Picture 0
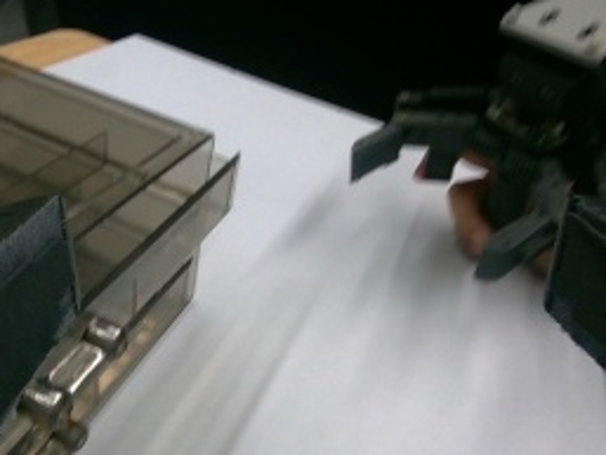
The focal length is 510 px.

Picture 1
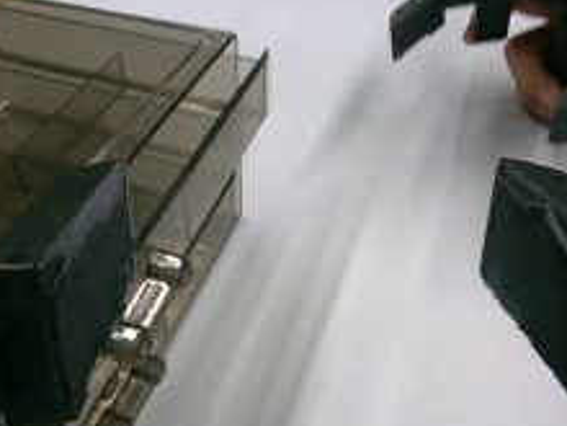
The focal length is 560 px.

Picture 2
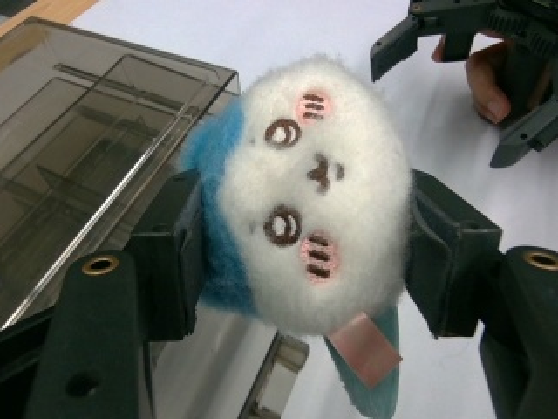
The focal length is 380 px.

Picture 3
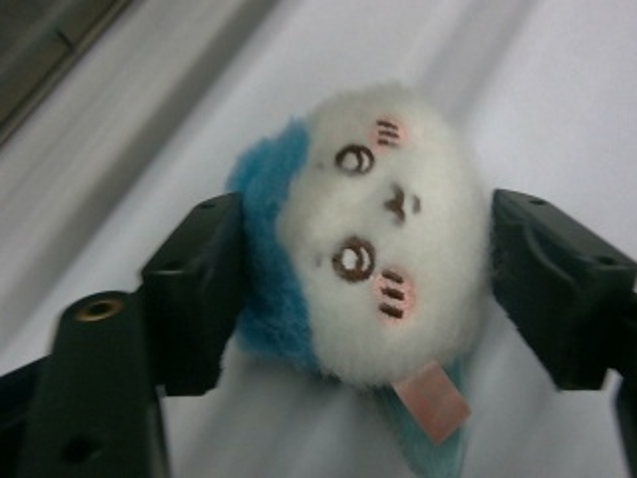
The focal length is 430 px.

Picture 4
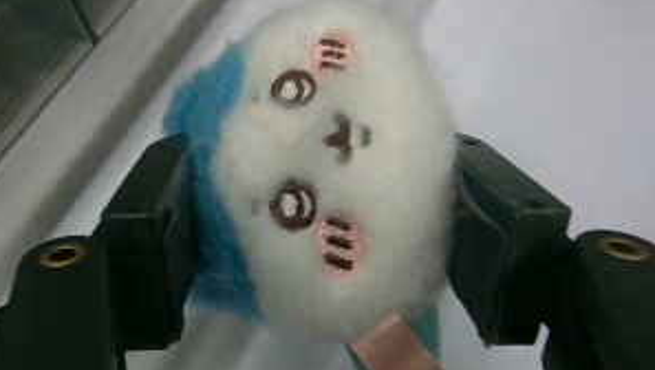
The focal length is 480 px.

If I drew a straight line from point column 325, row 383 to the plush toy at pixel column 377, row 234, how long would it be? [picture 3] roughly 2 inches
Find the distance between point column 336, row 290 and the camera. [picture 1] It's about 11 inches away.
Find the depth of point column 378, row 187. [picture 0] It's roughly 17 inches from the lens.
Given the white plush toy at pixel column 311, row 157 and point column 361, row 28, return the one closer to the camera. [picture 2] The white plush toy at pixel column 311, row 157 is closer to the camera.
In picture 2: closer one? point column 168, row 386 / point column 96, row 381 Closer: point column 96, row 381
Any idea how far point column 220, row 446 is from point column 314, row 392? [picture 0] They're about 2 inches apart.
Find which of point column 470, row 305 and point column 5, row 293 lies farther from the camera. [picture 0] Point column 470, row 305 sits farther back.
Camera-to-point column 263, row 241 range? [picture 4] I'd estimate 3 inches.
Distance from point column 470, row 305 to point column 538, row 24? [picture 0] roughly 7 inches
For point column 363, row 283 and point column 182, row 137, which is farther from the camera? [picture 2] Point column 182, row 137 is further away.
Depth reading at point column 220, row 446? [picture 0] The depth is 9 inches.
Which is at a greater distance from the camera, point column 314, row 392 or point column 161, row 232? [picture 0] Point column 314, row 392, by depth.
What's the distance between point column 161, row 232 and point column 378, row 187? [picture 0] Close to 11 inches.
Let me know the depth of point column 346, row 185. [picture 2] Roughly 3 inches from the viewpoint.
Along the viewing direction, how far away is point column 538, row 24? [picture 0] Looks like 11 inches.
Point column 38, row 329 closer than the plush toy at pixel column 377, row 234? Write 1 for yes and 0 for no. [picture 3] 0
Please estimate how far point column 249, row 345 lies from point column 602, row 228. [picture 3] The distance is about 4 inches.
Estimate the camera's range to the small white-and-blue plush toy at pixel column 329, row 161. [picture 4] Its depth is about 3 inches.
